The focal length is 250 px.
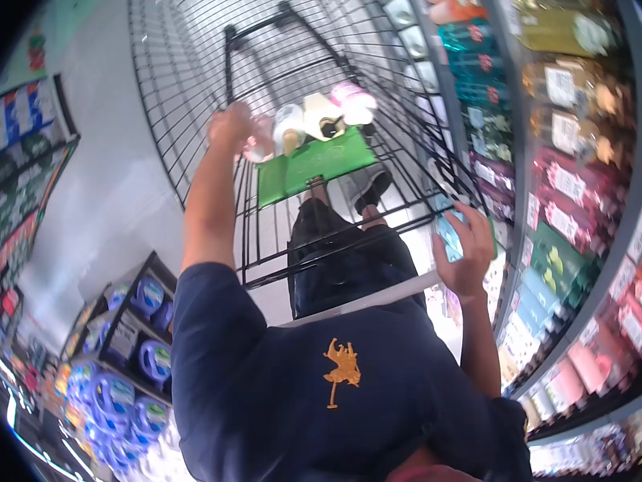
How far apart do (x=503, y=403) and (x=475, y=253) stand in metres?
0.246

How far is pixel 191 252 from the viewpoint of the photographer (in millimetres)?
252

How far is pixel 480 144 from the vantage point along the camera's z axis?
2.016 feet

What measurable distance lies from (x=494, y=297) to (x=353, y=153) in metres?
0.987

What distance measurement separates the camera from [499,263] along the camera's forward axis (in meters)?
0.813

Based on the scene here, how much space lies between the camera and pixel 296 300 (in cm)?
54.9

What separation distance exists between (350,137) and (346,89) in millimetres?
162

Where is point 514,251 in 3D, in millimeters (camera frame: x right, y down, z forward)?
(599, 33, 593)

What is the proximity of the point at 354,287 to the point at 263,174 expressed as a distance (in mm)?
334

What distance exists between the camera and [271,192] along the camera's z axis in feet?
1.696

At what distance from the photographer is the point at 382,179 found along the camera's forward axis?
1244 mm

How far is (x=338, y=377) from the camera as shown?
0.198m

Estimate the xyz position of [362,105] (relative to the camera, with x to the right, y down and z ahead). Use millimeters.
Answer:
(89, -310, 498)

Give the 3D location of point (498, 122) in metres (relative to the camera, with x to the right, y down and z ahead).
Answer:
(0.481, -0.331, 0.490)

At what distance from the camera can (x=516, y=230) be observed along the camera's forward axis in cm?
54.8

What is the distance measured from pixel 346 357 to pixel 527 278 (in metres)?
0.743

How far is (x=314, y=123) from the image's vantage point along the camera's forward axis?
0.516 meters
